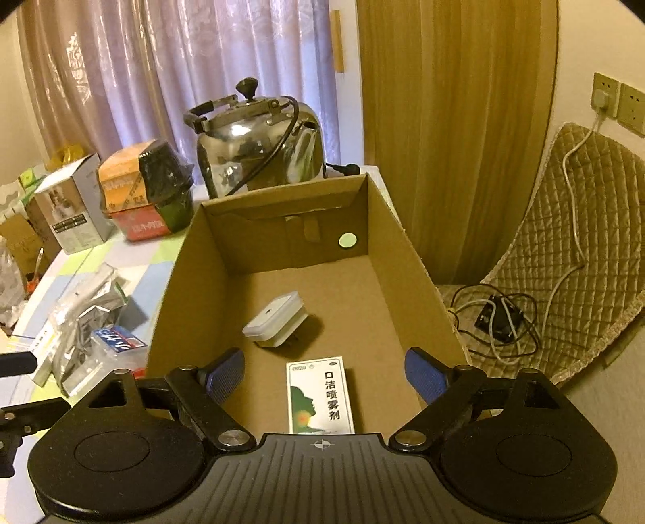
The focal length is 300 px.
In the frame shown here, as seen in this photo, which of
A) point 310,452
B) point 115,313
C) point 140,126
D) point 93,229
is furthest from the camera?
point 140,126

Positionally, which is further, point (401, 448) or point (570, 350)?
point (570, 350)

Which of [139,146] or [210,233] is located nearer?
[210,233]

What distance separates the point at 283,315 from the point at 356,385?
10.3cm

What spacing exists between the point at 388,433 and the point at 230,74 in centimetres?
150.7

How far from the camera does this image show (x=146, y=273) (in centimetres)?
45.3

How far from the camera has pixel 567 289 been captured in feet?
1.586

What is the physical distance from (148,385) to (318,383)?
20.3 centimetres

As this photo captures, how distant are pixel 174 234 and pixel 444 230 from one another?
2.188ft

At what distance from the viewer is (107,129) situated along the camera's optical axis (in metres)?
1.181

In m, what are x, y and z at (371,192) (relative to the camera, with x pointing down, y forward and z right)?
(-0.102, 0.340, 0.058)

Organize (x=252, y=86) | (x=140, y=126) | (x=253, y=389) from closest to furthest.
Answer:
(x=253, y=389), (x=252, y=86), (x=140, y=126)

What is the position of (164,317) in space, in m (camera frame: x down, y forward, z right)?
(0.030, 0.218, -0.127)

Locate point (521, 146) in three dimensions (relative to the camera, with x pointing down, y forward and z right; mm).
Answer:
(-338, 587, 506)

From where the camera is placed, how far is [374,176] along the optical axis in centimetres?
59.9

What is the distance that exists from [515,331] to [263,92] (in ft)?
4.521

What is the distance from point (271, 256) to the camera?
0.405 meters

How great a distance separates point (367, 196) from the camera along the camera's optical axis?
1.175 feet

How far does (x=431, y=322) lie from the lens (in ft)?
0.701

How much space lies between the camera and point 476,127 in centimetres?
56.6

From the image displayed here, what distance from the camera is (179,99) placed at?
3.835 feet

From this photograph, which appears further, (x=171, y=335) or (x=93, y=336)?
(x=93, y=336)

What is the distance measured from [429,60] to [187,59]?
3.853ft
